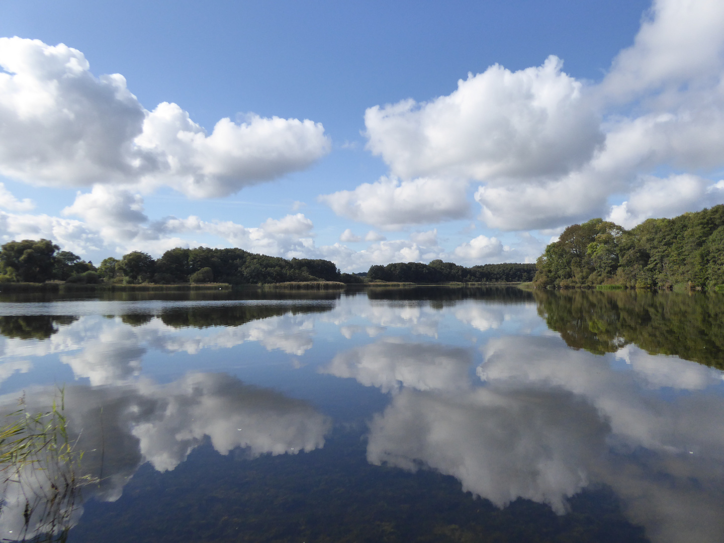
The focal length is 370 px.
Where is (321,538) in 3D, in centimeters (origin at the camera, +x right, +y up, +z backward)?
(-39, -253, -352)

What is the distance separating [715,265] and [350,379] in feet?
174

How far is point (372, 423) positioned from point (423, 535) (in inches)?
103

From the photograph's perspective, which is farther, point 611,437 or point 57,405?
point 57,405

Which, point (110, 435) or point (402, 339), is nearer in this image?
point (110, 435)

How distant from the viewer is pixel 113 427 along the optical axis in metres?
6.06

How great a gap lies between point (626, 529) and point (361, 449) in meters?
3.08

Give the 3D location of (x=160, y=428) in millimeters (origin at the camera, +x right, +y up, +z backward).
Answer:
(-3274, -2555, -6031)

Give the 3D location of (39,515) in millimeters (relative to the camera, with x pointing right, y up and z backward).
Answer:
(-3422, -2590, -3936)

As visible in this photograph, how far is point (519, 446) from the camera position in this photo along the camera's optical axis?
208 inches

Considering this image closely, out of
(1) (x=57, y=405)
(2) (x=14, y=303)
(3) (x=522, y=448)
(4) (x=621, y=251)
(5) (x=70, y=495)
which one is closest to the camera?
(5) (x=70, y=495)

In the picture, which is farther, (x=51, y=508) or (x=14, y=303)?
(x=14, y=303)

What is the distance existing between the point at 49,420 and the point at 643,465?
30.3 ft

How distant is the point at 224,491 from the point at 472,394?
5.02m

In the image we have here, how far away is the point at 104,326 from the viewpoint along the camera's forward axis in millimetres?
18125

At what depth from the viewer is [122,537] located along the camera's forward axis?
3598 millimetres

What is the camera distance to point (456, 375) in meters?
8.99

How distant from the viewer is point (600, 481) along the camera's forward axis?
173 inches

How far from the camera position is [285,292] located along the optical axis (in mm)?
67062

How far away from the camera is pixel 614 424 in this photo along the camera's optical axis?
605 centimetres

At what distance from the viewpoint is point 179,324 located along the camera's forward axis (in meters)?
18.7

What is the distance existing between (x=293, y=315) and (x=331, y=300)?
15.9m

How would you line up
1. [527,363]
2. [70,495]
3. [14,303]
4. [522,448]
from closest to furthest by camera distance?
[70,495] → [522,448] → [527,363] → [14,303]
